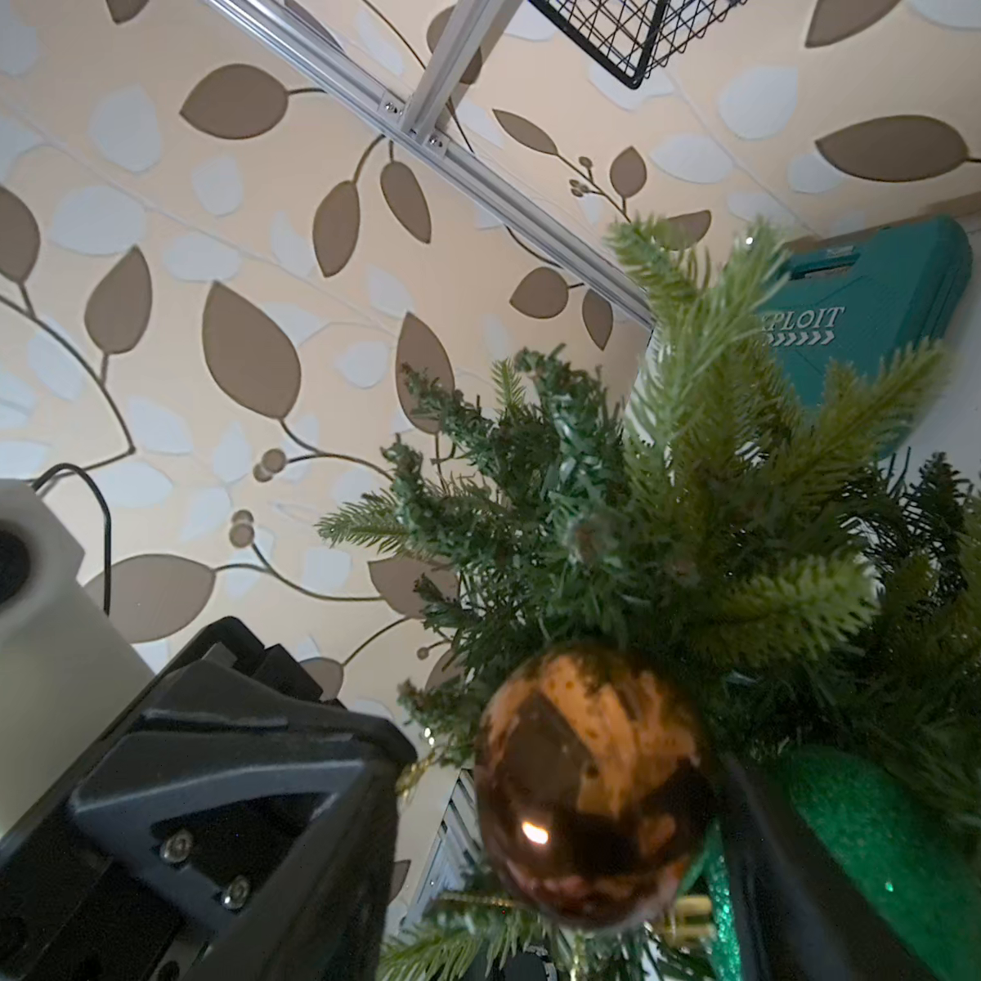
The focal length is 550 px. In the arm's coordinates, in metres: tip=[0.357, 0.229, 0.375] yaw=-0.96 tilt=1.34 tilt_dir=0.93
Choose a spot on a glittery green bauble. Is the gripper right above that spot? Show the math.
Glittery green bauble: pixel (895, 853)
Spot straight below the gripper: (549, 793)
Gap right in the picture ≈ 0.023 m
Gap up in the picture ≈ -0.005 m
Picture right, in the arm's axes = (cos(yaw), sin(yaw)) = (cos(-0.96), sin(-0.96)) = (0.574, -0.819)
Picture up, in the arm's axes = (-sin(yaw), cos(yaw)) = (0.819, 0.574)
Move = gap right × picture right + gap up × picture up = 0.023 × (0.574, -0.819) + (-0.005) × (0.819, 0.574) = (0.009, -0.022) m
Target = tip + move = (0.357, 0.229) + (0.009, -0.022) = (0.366, 0.207) m
Length of the move = √(0.009² + (-0.022)²) = 0.024 m
Lined up (within 0.02 m)? 0.024 ≥ 0.02, so no
